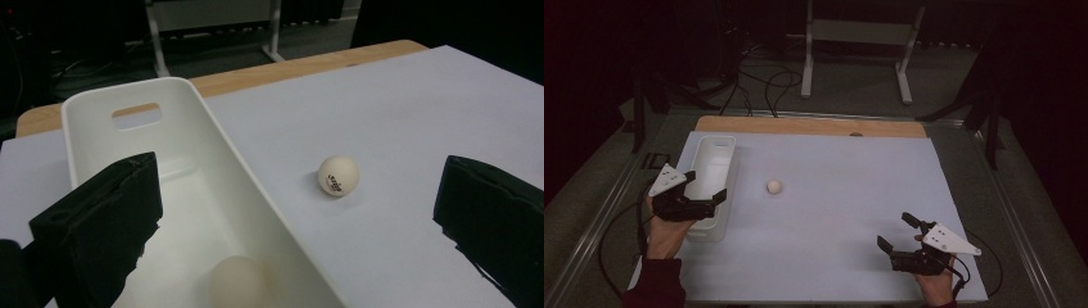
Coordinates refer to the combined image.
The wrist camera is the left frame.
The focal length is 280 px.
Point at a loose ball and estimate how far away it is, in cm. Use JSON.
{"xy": [338, 174], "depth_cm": 26.1}
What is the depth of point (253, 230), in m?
0.20
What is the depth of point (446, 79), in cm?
50.3
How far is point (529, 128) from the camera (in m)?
0.40
